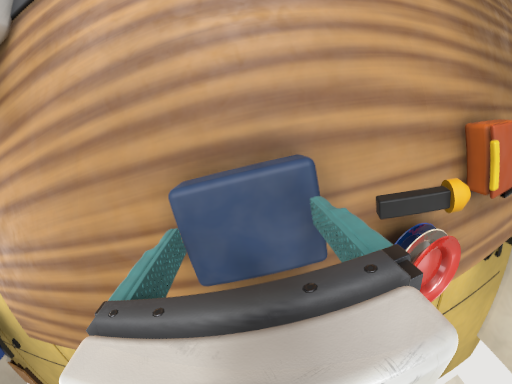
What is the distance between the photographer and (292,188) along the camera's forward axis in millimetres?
198

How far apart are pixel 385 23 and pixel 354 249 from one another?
0.968 feet

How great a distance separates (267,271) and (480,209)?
419mm

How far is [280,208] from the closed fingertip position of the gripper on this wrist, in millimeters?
38

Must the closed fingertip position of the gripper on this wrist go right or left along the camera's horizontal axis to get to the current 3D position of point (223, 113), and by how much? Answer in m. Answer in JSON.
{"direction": "left", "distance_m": 0.026}

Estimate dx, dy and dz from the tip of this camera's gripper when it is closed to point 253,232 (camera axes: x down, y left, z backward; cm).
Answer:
(0.9, -0.6, -2.3)

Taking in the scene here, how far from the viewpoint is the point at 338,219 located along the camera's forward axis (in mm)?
128

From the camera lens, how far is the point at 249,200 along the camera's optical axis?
0.654 ft

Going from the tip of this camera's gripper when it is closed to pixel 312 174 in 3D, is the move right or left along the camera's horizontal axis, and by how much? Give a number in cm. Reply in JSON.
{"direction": "right", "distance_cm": 5.9}

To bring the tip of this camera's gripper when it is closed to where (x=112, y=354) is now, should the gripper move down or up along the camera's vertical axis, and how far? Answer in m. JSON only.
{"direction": "down", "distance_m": 0.018}

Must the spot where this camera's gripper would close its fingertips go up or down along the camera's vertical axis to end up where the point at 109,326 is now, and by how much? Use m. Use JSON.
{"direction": "down", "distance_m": 0.018}

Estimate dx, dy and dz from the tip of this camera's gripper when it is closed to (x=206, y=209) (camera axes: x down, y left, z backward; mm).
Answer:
(-13, 36, -16)

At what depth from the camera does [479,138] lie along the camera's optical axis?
21.1 centimetres

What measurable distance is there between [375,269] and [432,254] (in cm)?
26.1

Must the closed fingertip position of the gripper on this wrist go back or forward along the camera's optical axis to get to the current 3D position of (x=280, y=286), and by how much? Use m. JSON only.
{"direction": "back", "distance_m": 0.116}

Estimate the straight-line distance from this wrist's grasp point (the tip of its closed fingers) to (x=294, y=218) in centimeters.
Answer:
4.9

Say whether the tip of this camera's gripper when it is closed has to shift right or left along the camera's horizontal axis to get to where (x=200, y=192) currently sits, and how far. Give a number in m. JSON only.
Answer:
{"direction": "left", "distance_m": 0.040}

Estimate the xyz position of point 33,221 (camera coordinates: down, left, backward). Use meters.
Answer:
(0.049, 0.367, -0.244)

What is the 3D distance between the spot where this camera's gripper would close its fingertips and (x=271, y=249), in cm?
4.5

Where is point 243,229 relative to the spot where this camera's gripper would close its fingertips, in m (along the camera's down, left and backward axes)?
(0.006, 0.003, -0.022)
